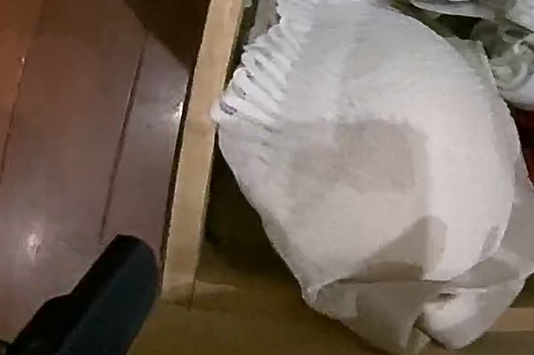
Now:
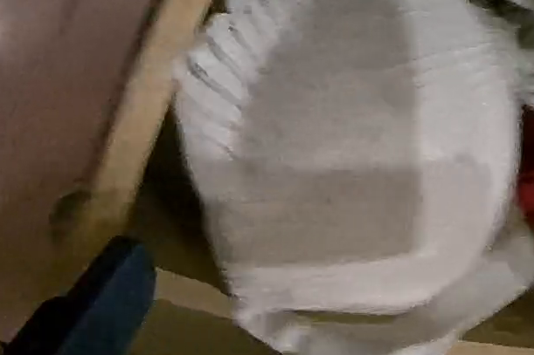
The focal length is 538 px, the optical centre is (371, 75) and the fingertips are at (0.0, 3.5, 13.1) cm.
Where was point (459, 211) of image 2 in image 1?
[472, 186]
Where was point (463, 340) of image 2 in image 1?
[510, 307]
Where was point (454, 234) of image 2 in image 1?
[475, 205]
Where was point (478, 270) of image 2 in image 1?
[506, 240]
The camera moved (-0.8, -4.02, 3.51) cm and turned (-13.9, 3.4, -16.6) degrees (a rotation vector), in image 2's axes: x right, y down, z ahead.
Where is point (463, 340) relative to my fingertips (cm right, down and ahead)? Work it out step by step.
Same point in image 1: (510, 307)
Lens distortion: significant, but it mostly cancels in the depth
Corrected for the turn = (510, 307) rotated by (13.9, -3.4, 16.6) degrees = (420, 187)
Shift in y = 187 - 340 = -153 px
Pixels from centre = 187 - 75 = 112 px
Depth = (focal length * move down - pixels from centre * move ahead) / shift = (538 * (-4.02) - 112 * 3.51) / (-153) = (-2162.76 - 393.12) / (-153) = -2555.88 / (-153) = 16.7 cm
Right of the camera ≈ 3.2 cm
Down from the camera ≈ 9.1 cm
From the fingertips = (right, down, depth) - fingertips = (3.2, 9.1, 16.7) - (0.0, 3.5, 13.1) = (3.2, 5.6, 3.6) cm
Between the fingers? no
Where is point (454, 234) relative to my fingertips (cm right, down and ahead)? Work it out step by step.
Same point in image 1: (475, 205)
Lens distortion: small
Corrected for the turn = (475, 205) rotated by (13.9, -3.4, 16.6) degrees = (418, 92)
Shift in y = 92 - 234 = -142 px
Pixels from centre = 92 - 75 = 17 px
Depth = (focal length * move down - pixels from centre * move ahead) / shift = (538 * (-4.02) - 17 * 3.51) / (-142) = (-2162.76 - 59.67) / (-142) = -2222.43 / (-142) = 15.7 cm
Right of the camera ≈ 2.5 cm
Down from the camera ≈ 4.8 cm
From the fingertips = (right, down, depth) - fingertips = (2.5, 4.8, 15.7) - (0.0, 3.5, 13.1) = (2.5, 1.3, 2.6) cm
Between the fingers? no
